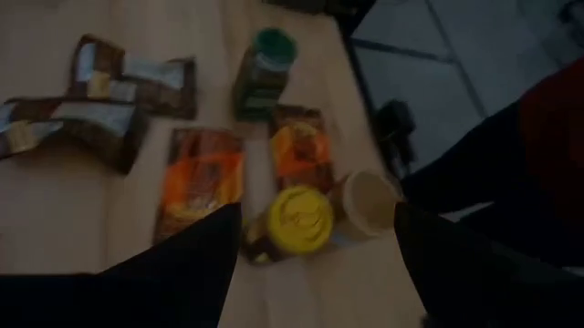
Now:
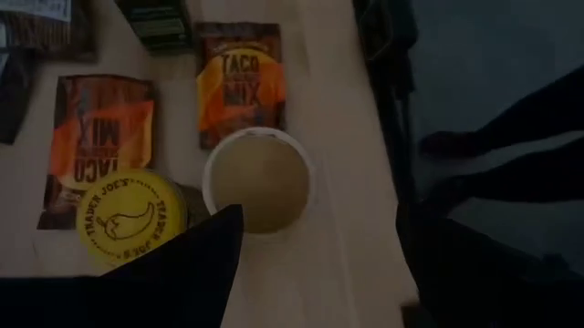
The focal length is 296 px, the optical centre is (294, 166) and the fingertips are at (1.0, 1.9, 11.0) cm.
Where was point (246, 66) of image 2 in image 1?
[305, 135]
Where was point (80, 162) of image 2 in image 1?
[190, 195]
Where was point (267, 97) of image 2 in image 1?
[320, 159]
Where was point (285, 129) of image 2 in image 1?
[332, 183]
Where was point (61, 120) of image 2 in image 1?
[173, 161]
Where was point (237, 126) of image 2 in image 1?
[304, 176]
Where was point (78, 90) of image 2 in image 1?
[190, 140]
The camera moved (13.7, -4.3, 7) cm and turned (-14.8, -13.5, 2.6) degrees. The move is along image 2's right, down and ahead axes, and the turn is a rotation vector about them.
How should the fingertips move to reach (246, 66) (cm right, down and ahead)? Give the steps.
Same point in image 1: (305, 135)
Lens distortion: small
With the camera's turn undone = (305, 135) rotated by (14.8, 13.5, -2.6) degrees = (377, 48)
Shift in x = 377 - 246 = 131 px
Pixels from centre = 377 - 294 = 83 px
Depth = (focal length * move right - pixels from centre * move ahead) / shift = (296 * 13.7 - 83 * 7) / 131 = (4055.2 - 581) / 131 = 3474.2 / 131 = 26.5 cm
Right of the camera = (x - centre x) * depth / focal length = (246 - 294) * 26.5 / 296 = -4.3 cm
Down from the camera = (y - centre y) * depth / focal length = (66 - 166) * 26.5 / 296 = -9.0 cm
From the fingertips = (right, down, depth) - fingertips = (-4.3, -9.0, 26.5) - (1.0, 1.9, 11.0) = (-5.3, -10.9, 15.5) cm
Would closing now pinch that exact spot? no
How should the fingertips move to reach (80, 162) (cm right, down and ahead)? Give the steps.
Same point in image 1: (190, 195)
Lens distortion: small
With the camera's turn undone = (190, 195) rotated by (14.8, 13.5, -2.6) degrees = (263, 121)
Shift in x = 263 - 80 = 183 px
Pixels from centre = 263 - 294 = -31 px
Depth = (focal length * move right - pixels from centre * move ahead) / shift = (296 * 13.7 - (-31) * 7) / 183 = (4055.2 - (-217)) / 183 = 4272.2 / 183 = 23.3 cm
Right of the camera: about -17.0 cm
Down from the camera: about -0.3 cm
From the fingertips = (right, down, depth) - fingertips = (-17.0, -0.3, 23.3) - (1.0, 1.9, 11.0) = (-18.0, -2.2, 12.3) cm
Would closing now pinch that exact spot? no
